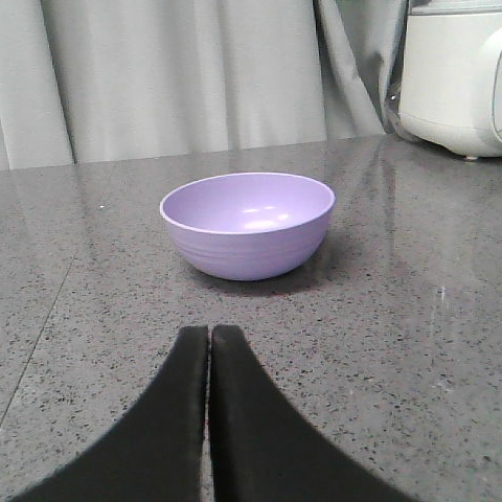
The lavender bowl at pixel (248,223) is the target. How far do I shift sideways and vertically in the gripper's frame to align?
Move 36 mm right and 82 mm down.
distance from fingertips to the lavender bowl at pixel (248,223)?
336 mm from the fingertips.
